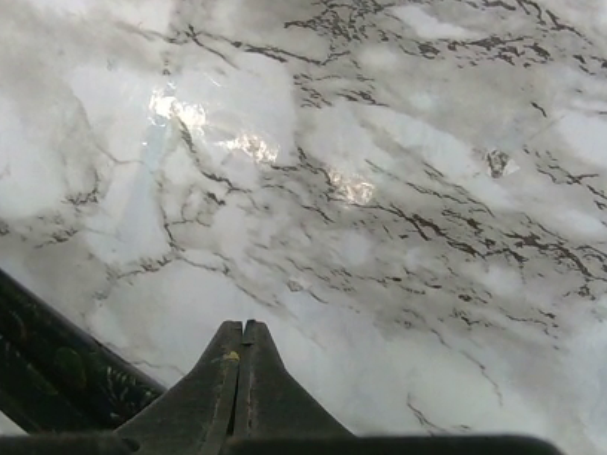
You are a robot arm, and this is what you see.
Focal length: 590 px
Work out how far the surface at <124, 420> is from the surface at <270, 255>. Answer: 10 centimetres.
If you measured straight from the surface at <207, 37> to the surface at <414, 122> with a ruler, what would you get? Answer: 6 centimetres.
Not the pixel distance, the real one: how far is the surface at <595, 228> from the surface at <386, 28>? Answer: 7 centimetres.
